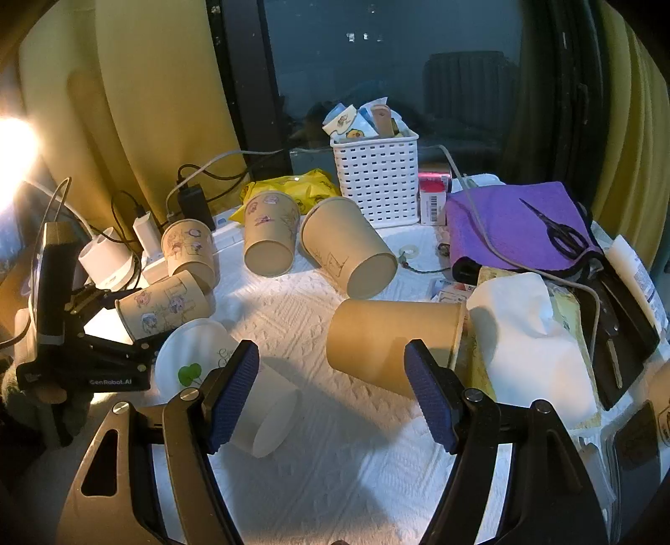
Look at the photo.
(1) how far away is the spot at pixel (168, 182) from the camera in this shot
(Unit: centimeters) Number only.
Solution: 31.2
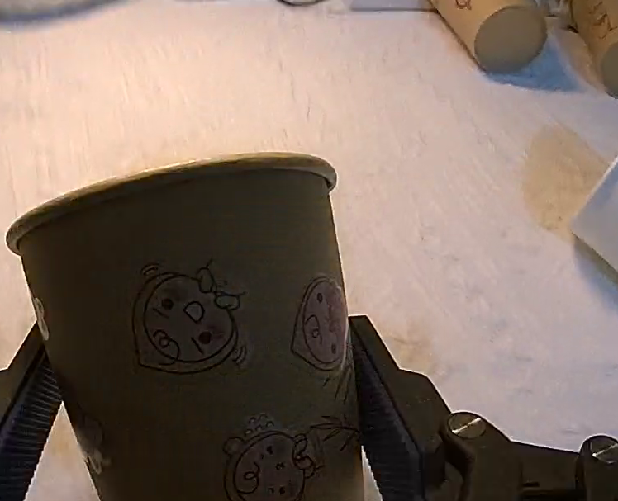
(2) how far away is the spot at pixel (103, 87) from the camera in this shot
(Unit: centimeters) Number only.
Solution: 26.0
